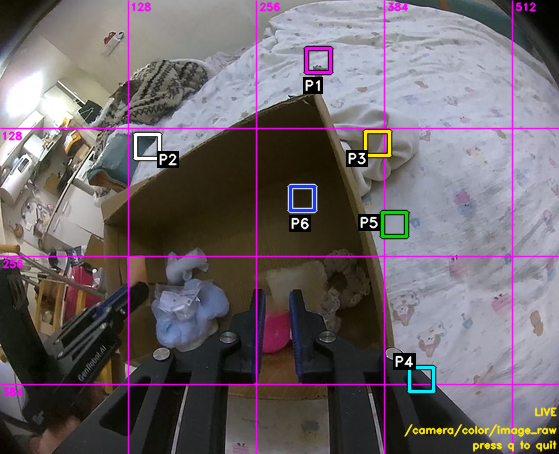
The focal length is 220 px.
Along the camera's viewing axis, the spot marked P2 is 56.9 cm out.
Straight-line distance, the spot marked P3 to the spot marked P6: 10.2 cm.
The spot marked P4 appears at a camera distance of 4.9 cm.
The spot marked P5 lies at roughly 19.8 cm from the camera.
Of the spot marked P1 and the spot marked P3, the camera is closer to the spot marked P3.
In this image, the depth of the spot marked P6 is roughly 21.7 cm.
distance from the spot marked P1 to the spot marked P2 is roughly 59.8 cm
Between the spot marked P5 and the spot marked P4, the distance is 17.7 cm.
